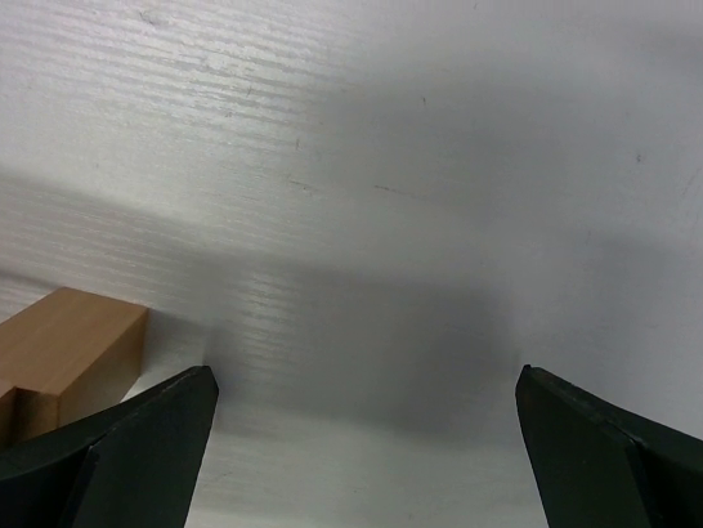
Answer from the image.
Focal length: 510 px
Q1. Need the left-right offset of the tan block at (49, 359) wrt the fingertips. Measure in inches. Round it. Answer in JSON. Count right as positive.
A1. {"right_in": -3}

